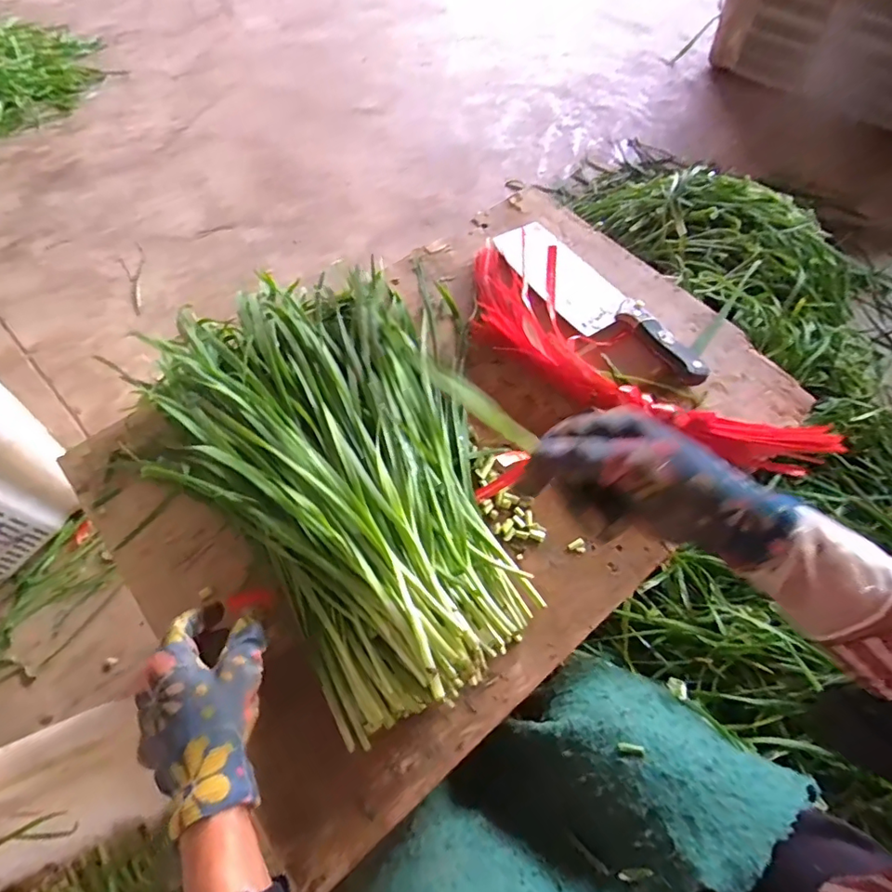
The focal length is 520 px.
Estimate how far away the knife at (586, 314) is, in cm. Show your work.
Edges: (501, 233), (696, 384)
Actual span parallel to the image plane ≈ 27.4 cm
Apparent span = √((696 - 501)² + (384 - 233)²) = 247 px
Depth = focal length · actual span / apparent span = 520 · 27.4 / 247 = 57.7 cm
